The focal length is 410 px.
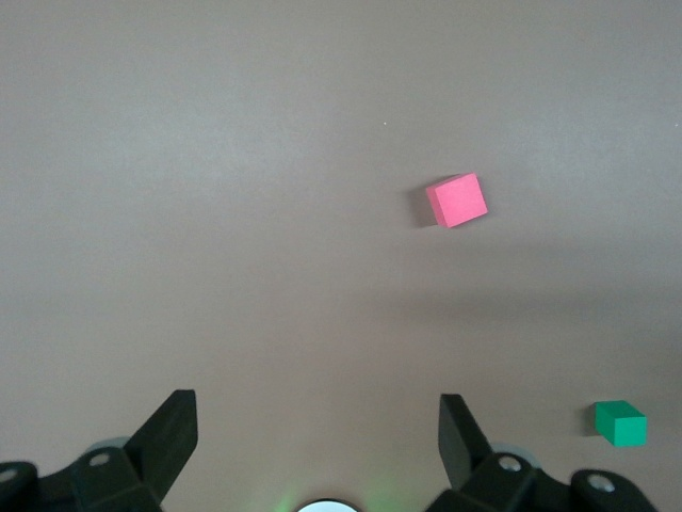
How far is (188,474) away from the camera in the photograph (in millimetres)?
707

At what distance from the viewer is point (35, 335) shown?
661mm

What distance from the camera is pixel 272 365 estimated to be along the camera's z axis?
2.207 feet

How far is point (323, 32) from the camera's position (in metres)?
0.584

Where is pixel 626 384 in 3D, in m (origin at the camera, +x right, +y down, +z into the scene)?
(0.470, 0.206, 0.682)

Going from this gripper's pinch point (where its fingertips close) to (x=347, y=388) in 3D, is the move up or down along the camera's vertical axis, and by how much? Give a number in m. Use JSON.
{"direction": "down", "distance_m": 0.149}

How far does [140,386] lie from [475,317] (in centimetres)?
56.1

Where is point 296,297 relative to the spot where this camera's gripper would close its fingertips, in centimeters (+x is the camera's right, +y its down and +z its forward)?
(-6.5, -0.5, 48.9)

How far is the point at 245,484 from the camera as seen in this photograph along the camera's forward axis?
0.711 meters

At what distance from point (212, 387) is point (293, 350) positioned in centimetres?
15.0

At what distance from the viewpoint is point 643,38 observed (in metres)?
0.589

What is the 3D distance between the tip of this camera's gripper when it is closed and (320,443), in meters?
0.589

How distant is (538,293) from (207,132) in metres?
0.568

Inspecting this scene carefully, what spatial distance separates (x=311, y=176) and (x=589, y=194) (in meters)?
0.425

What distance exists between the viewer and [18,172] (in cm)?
61.5

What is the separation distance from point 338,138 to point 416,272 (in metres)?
0.236

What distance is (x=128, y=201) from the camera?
2.049 ft

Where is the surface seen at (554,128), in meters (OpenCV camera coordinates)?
(0.313, -0.196, 0.610)

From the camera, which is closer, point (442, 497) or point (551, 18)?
point (442, 497)

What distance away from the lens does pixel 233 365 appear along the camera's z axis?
672 mm

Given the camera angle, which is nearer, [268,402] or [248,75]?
[248,75]

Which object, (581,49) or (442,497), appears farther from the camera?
(581,49)

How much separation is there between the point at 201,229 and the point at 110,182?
0.153 m

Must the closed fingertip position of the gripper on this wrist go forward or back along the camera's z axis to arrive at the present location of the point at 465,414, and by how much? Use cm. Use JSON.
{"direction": "back", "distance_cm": 3.3}

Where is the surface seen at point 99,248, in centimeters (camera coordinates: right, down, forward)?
(-38.0, -2.0, 63.7)

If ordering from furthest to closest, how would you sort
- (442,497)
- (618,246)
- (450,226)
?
(618,246) → (450,226) → (442,497)

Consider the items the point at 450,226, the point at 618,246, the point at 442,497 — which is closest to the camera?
the point at 442,497
